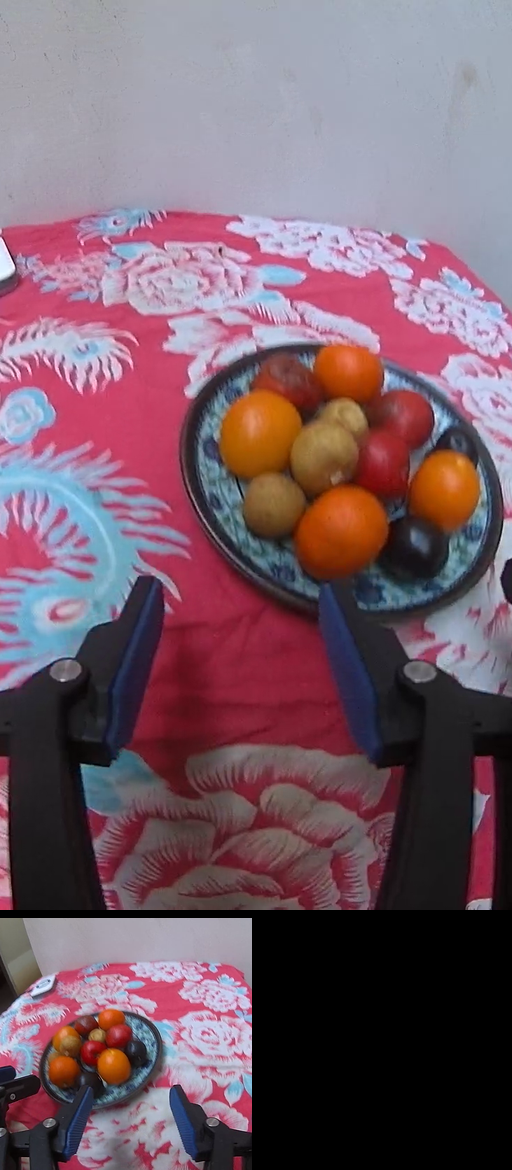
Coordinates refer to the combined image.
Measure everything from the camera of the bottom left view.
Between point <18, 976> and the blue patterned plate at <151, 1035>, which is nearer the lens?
The blue patterned plate at <151, 1035>
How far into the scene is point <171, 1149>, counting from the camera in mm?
121 millimetres
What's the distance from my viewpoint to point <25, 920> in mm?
352 millimetres
